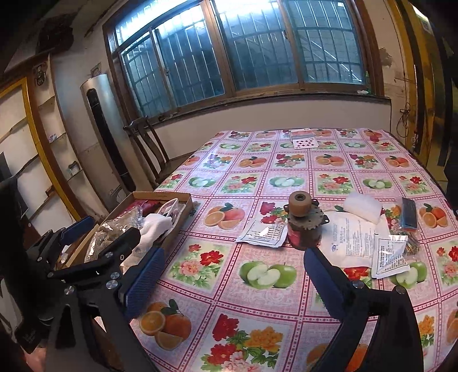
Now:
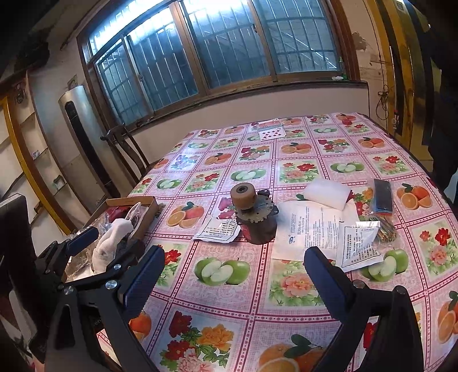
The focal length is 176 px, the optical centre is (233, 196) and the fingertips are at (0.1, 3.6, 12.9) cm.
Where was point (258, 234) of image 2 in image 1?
[303, 241]
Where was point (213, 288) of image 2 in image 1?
[261, 291]
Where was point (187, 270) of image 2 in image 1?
[232, 272]
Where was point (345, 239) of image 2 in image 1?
[379, 250]
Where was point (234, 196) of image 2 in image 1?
[292, 203]
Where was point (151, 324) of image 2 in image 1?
[191, 327]
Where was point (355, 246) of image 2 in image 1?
[387, 256]
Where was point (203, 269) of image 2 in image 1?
[248, 272]
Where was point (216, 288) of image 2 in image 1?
[263, 292]
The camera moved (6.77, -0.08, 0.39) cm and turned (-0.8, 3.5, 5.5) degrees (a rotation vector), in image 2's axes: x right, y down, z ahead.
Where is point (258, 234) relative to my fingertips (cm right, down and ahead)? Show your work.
Same point in image 1: (303, 241)
Lens distortion: too large to triangulate
Depth ≈ 25.4 cm
Right of the camera = (x − centre x) × depth ÷ focal length = (258 − 233) × 25.4 ÷ 176 = 3.6 cm
Down from the camera = (y − centre y) × depth ÷ focal length = (234 − 196) × 25.4 ÷ 176 = 5.5 cm
From the fingertips = (right, down, depth) − fingertips = (3.6, 5.5, 25.4) − (0.1, 3.6, 12.9) = (3.5, 1.9, 12.5) cm
Would the fingertips close on that exact spot? no
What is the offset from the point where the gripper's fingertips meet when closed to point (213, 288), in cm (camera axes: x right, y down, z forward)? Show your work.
Same point in image 1: (261, 291)
Lens distortion: too large to triangulate
Depth ≈ 22.8 cm
Right of the camera ≈ -2.8 cm
Down from the camera ≈ 13.2 cm
From the fingertips = (right, down, depth) − fingertips = (-2.8, 13.2, 22.8) − (0.1, 3.6, 12.9) = (-2.9, 9.6, 9.9) cm
Would the fingertips close on that exact spot? no
